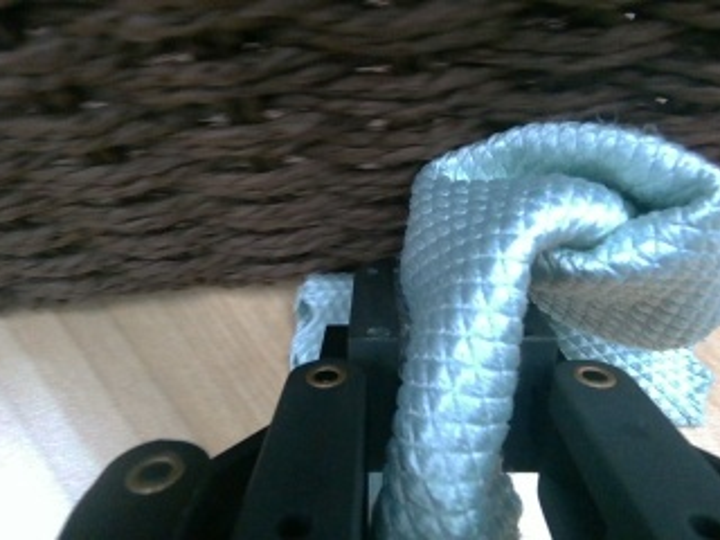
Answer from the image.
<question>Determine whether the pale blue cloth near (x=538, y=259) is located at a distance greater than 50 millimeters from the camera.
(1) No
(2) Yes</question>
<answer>2</answer>
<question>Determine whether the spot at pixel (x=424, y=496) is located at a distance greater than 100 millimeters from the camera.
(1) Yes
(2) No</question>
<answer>2</answer>
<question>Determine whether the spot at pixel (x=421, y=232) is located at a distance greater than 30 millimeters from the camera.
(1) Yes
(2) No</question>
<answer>1</answer>
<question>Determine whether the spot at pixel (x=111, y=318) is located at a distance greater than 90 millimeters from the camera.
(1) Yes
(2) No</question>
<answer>1</answer>
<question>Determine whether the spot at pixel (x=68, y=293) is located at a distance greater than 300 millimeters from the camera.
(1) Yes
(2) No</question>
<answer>2</answer>
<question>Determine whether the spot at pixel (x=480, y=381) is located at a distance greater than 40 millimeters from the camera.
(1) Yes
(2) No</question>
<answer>1</answer>
